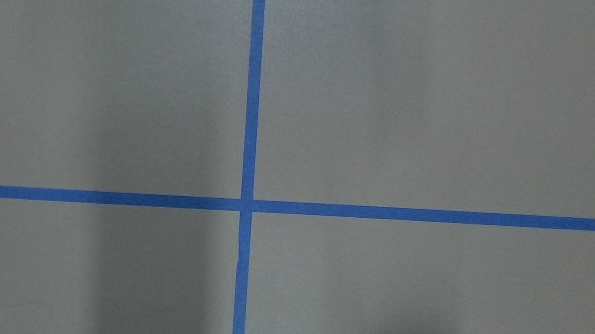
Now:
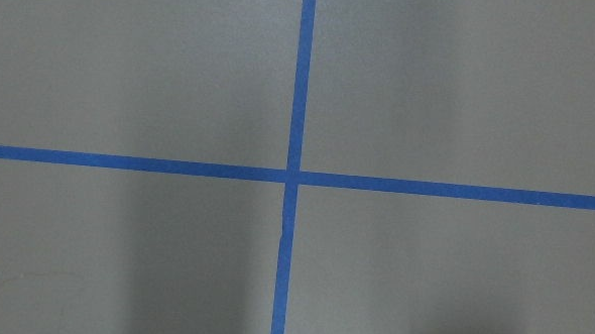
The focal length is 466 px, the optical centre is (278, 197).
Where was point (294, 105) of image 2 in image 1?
[246, 137]
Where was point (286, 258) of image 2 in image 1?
[244, 281]
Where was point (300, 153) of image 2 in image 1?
[252, 183]
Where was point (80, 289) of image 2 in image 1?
[48, 317]
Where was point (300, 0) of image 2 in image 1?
[248, 37]
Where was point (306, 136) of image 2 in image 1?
[258, 167]
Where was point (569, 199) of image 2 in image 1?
[499, 218]
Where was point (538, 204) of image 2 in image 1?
[471, 223]
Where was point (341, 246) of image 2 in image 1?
[294, 268]
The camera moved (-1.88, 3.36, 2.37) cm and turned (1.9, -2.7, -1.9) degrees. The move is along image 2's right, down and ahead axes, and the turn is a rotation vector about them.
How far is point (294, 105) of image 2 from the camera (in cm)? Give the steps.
Same point in image 1: (246, 137)
Lens distortion: small
Corrected for the turn = (246, 137) rotated by (-1.9, 2.7, 1.9) degrees = (270, 152)
Parallax in y = 152 − 105 = 47 px
Pixels from centre = 152 − 197 = -45 px
Depth = (focal length × move down − pixels from centre × move ahead) / parallax = (466 × 3.36 − (-45) × 2.37) / 47 = (1565.76 − (-106.65)) / 47 = 1672.41 / 47 = 35.6 cm
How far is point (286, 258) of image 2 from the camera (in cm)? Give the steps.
Same point in image 1: (244, 281)
Lens distortion: small
Corrected for the turn = (244, 281) rotated by (-1.9, 2.7, 1.9) degrees = (263, 296)
Parallax in y = 296 − 258 = 38 px
Pixels from centre = 296 − 197 = 99 px
Depth = (focal length × move down − pixels from centre × move ahead) / parallax = (466 × 3.36 − 99 × 2.37) / 38 = (1565.76 − 234.63) / 38 = 1331.13 / 38 = 35.0 cm
